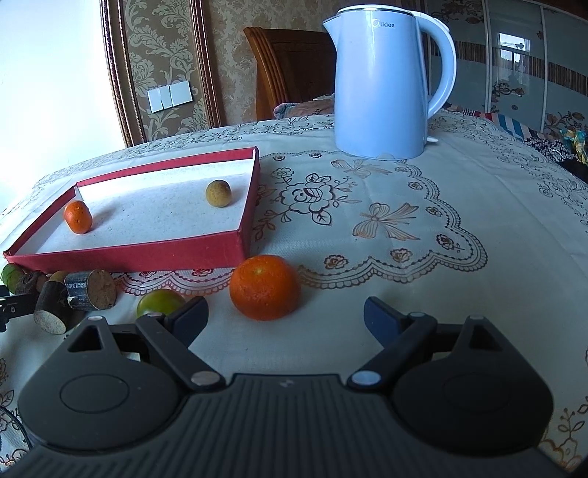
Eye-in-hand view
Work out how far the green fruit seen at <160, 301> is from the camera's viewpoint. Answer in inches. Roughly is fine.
About 6 inches.
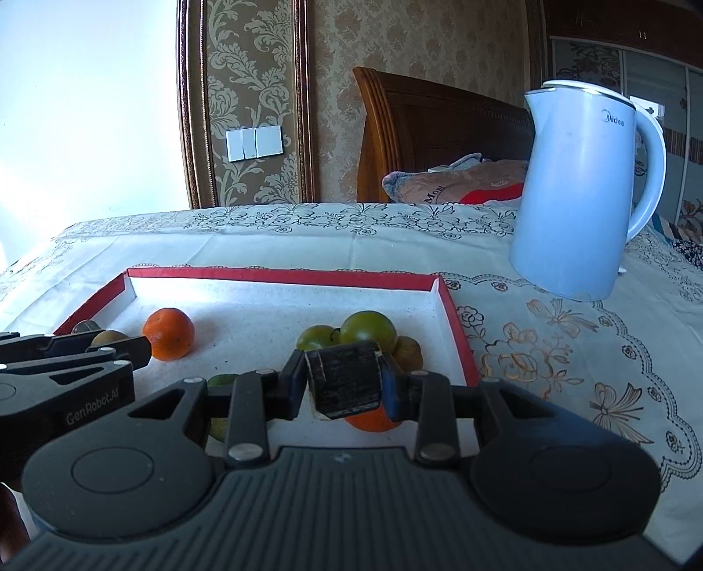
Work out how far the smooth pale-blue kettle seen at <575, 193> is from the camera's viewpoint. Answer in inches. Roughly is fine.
About 10 inches.
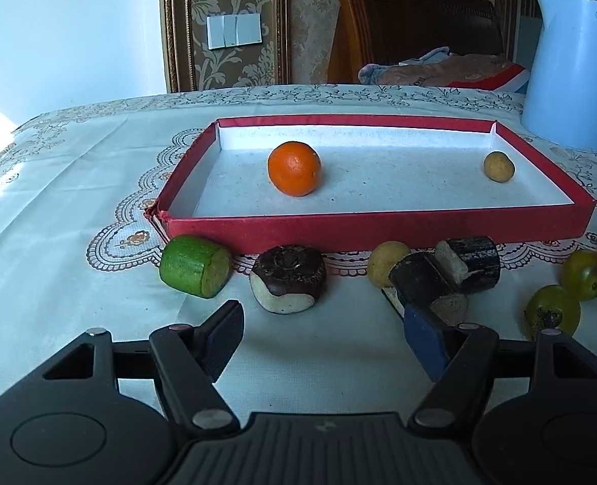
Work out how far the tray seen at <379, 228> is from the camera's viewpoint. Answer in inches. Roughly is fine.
About 9 inches.
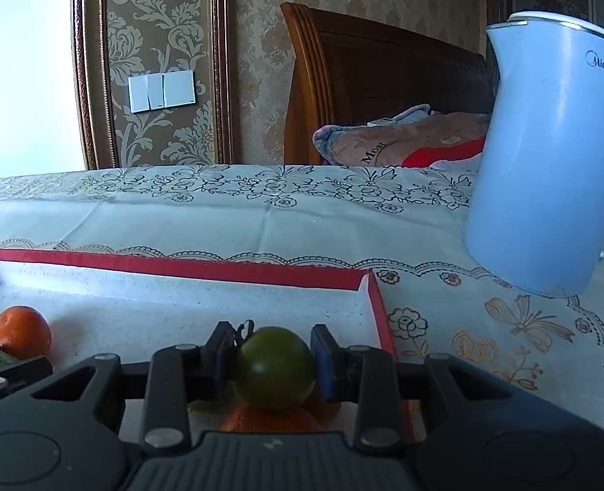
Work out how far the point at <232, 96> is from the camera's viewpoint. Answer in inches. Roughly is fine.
About 39 inches.
